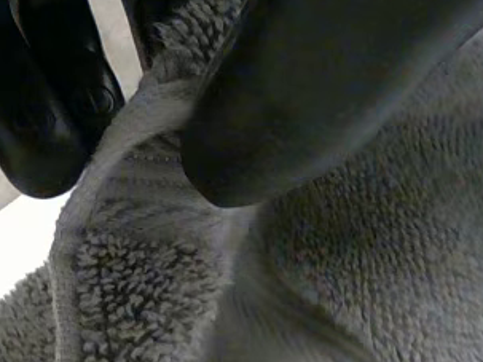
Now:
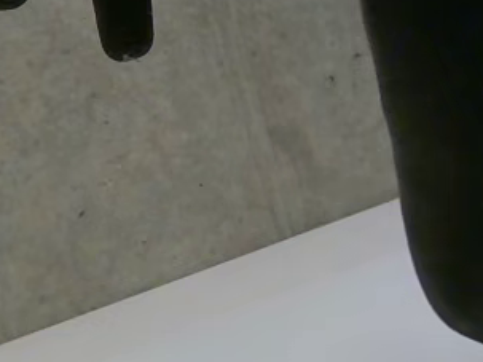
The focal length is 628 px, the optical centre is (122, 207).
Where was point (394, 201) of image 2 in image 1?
hidden
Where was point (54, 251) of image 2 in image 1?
out of view
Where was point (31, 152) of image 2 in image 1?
out of view
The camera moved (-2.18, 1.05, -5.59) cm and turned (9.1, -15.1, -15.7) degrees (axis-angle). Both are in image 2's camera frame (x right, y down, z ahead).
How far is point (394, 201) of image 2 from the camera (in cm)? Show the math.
Match in image 1: hidden, so can't triangulate
Depth by eye ≈ 69.6 cm
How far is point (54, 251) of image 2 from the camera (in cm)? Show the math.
Match in image 1: out of view, so can't triangulate
Depth by eye ≈ 64.5 cm
